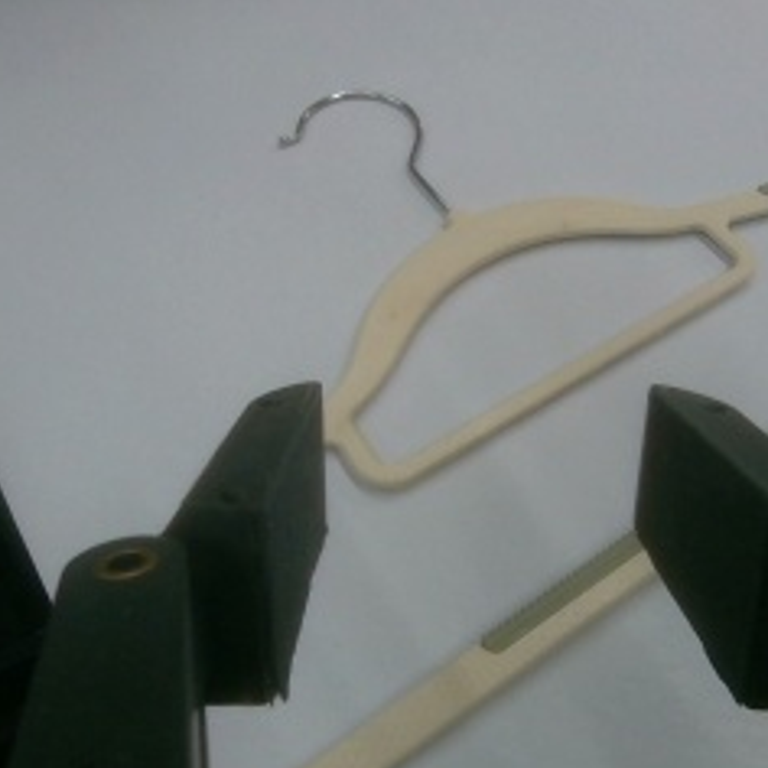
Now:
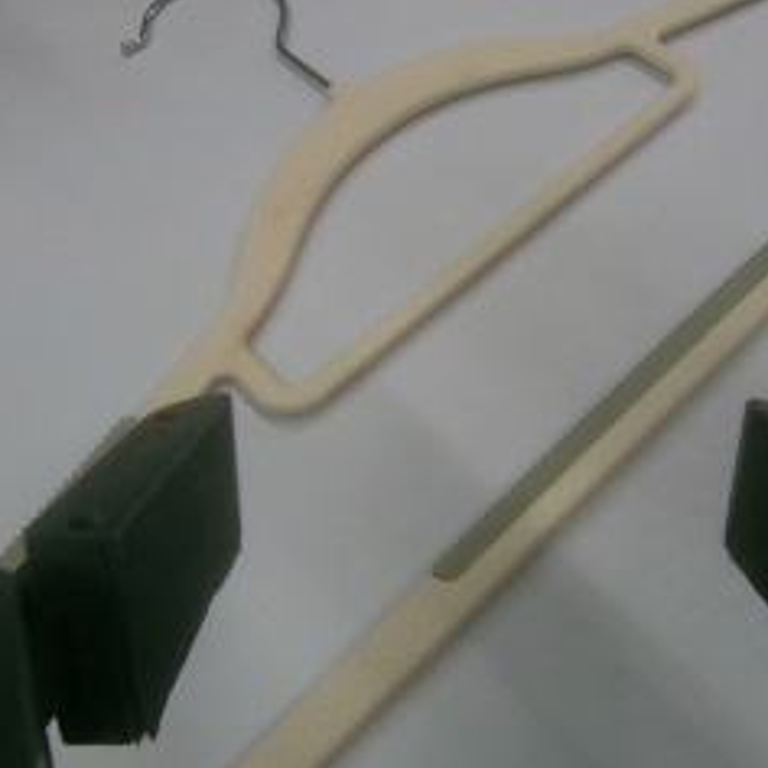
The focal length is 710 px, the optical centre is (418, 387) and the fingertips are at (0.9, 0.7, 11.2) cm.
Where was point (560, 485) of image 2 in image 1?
[594, 591]
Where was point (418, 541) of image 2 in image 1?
[471, 615]
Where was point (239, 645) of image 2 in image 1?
[314, 673]
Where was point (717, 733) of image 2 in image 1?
out of view
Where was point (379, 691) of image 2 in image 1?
[423, 732]
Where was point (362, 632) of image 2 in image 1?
[414, 682]
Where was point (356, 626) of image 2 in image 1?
[411, 676]
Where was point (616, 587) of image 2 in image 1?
[627, 684]
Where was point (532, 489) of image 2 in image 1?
[571, 589]
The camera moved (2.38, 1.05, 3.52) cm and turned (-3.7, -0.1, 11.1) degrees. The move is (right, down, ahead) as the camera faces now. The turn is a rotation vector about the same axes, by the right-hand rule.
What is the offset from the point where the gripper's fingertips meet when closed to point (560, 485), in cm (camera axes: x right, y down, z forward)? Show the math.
Match in image 1: (594, 591)
Lens distortion: small
Without the rotation = (594, 591) rotated by (3.7, 0.1, -11.1) degrees = (624, 506)
Shift in x = 624 − 560 = 64 px
Pixels from centre = 624 − 418 = 206 px
Depth = (focal length × move right − pixels from centre × move ahead) / shift = (710 × 2.38 − 206 × 3.52) / 64 = (1689.8 − 725.12) / 64 = 964.68 / 64 = 15.1 cm
Right of the camera = (x − centre x) × depth / focal length = (560 − 418) × 15.1 / 710 = 3.0 cm
Down from the camera = (y − centre y) × depth / focal length = (485 − 387) × 15.1 / 710 = 2.1 cm
Offset = (right, down, depth) − fingertips = (3.0, 2.1, 15.1) − (0.9, 0.7, 11.2) = (2.1, 1.4, 3.9) cm
Would closing now pinch that exact spot? no
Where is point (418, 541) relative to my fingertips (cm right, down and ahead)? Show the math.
Match in image 1: (471, 615)
Lens distortion: small
Without the rotation = (471, 615) rotated by (3.7, 0.1, -11.1) degrees = (509, 551)
Shift in x = 509 − 418 = 91 px
Pixels from centre = 509 − 418 = 91 px
Depth = (focal length × move right − pixels from centre × move ahead) / shift = (710 × 2.38 − 91 × 3.52) / 91 = (1689.8 − 320.32) / 91 = 1369.48 / 91 = 15.0 cm
Right of the camera = (x − centre x) × depth / focal length = (418 − 418) × 15.0 / 710 = 0.0 cm
Down from the camera = (y − centre y) × depth / focal length = (541 − 387) × 15.0 / 710 = 3.3 cm
Offset = (right, down, depth) − fingertips = (0.0, 3.3, 15.0) − (0.9, 0.7, 11.2) = (-0.9, 2.6, 3.8) cm
Would closing now pinch that exact spot? no
